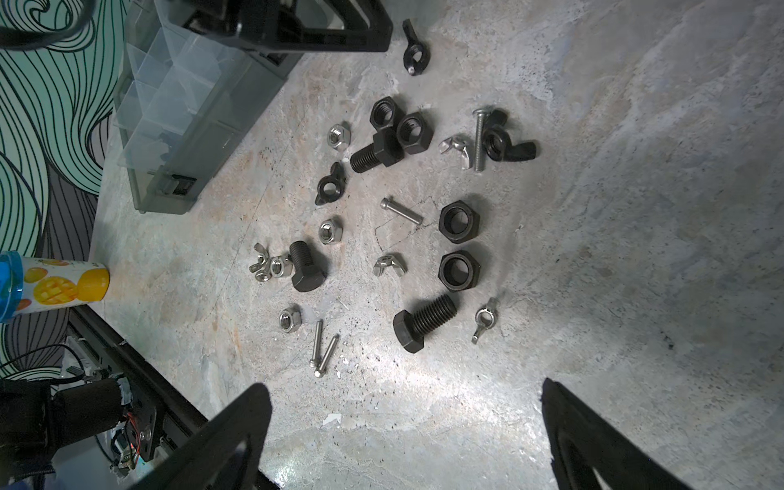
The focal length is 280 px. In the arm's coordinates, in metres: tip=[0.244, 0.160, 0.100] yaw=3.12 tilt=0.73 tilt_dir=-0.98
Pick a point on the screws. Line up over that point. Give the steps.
Screws: at (423, 325)
Spot straight below the gripper: (466, 342)
Gap right in the image ≈ -0.024 m
Gap up in the image ≈ 0.010 m
Image right, in the arm's axes = (cos(yaw), sin(yaw)) = (cos(3.12), sin(3.12)) = (-1.000, 0.022)
Image up, in the arm's axes = (-sin(yaw), cos(yaw)) = (-0.022, -1.000)
Move = gap right * image right + gap up * image up = -0.024 * (-1.000, 0.022) + 0.010 * (-0.022, -1.000) = (0.024, -0.011) m
Goal = tip + move = (0.244, 0.160) + (0.024, -0.011) = (0.268, 0.149) m
Distance to move = sqrt(0.024^2 + (-0.011)^2) = 0.026 m
Lined up before the move (within 0.02 m)? 0.026 >= 0.02, so no
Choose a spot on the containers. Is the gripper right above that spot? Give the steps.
Containers: at (170, 111)
Spot straight below the gripper: (466, 342)
Gap right in the image ≈ -0.316 m
Gap up in the image ≈ 0.209 m
Image right, in the arm's axes = (cos(yaw), sin(yaw)) = (cos(3.12), sin(3.12)) = (-1.000, 0.022)
Image up, in the arm's axes = (-sin(yaw), cos(yaw)) = (-0.022, -1.000)
Move = gap right * image right + gap up * image up = -0.316 * (-1.000, 0.022) + 0.209 * (-0.022, -1.000) = (0.311, -0.216) m
Goal = tip + move = (0.244, 0.160) + (0.311, -0.216) = (0.555, -0.056) m
Distance to move = sqrt(0.311^2 + (-0.216)^2) = 0.379 m
Lined up (within 0.02 m)? 0.379 >= 0.02, so no
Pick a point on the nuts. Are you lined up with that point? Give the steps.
Nuts: at (458, 221)
Spot straight below the gripper: (466, 342)
Gap right in the image ≈ -0.004 m
Gap up in the image ≈ 0.075 m
Image right, in the arm's axes = (cos(yaw), sin(yaw)) = (cos(3.12), sin(3.12)) = (-1.000, 0.022)
Image up, in the arm's axes = (-sin(yaw), cos(yaw)) = (-0.022, -1.000)
Move = gap right * image right + gap up * image up = -0.004 * (-1.000, 0.022) + 0.075 * (-0.022, -1.000) = (0.002, -0.075) m
Goal = tip + move = (0.244, 0.160) + (0.002, -0.075) = (0.246, 0.085) m
Distance to move = sqrt(0.002^2 + (-0.075)^2) = 0.075 m
Lined up (within 0.02 m)? 0.075 >= 0.02, so no
